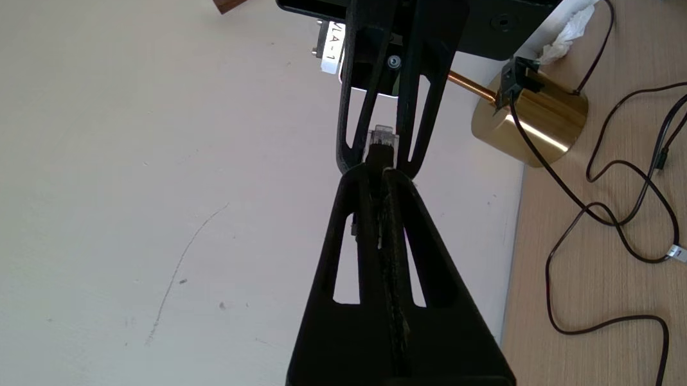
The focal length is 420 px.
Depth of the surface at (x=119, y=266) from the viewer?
424 mm
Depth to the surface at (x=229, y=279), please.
452 mm
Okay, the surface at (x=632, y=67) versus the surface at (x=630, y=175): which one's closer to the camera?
the surface at (x=630, y=175)
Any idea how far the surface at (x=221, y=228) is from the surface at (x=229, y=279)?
59 mm
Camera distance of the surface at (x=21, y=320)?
382 mm
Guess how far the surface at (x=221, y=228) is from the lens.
470 mm
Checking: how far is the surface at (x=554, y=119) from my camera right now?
550 mm
